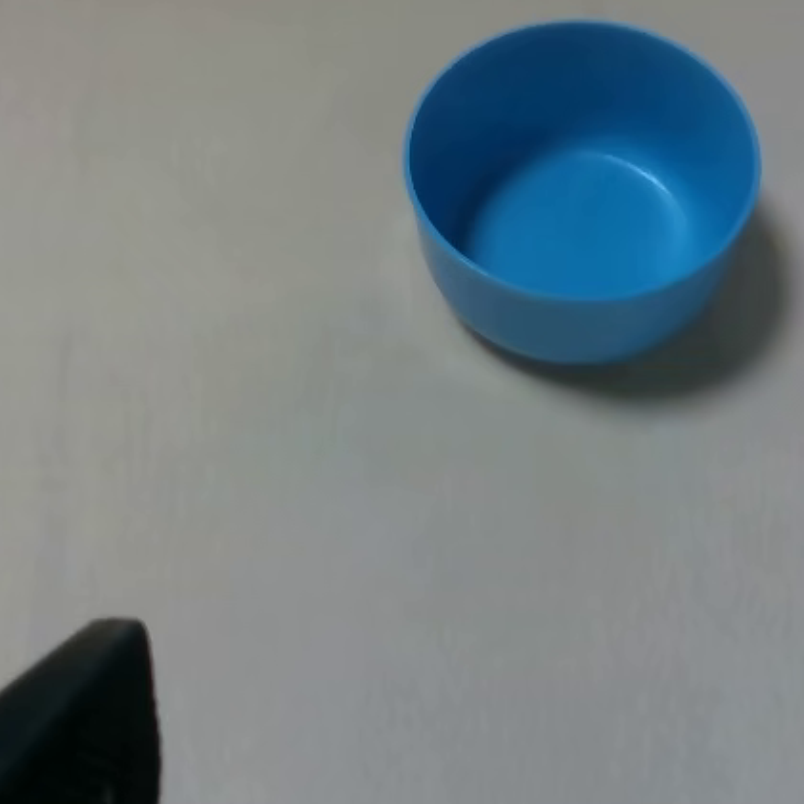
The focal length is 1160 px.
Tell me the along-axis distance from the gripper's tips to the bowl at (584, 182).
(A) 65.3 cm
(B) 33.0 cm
B

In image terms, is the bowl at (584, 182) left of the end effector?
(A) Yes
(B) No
B

